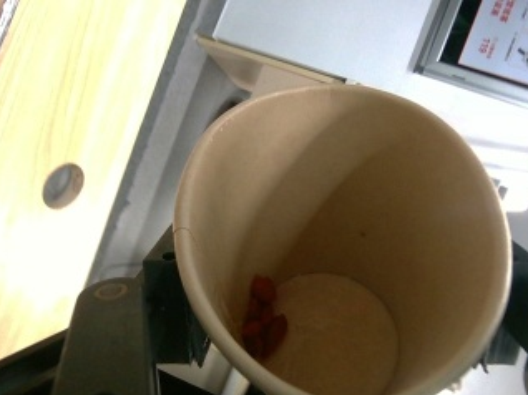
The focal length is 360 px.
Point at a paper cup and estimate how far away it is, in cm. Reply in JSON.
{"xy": [336, 186], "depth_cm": 12.7}
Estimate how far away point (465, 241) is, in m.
0.085
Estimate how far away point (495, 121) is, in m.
1.388
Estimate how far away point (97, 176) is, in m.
0.403
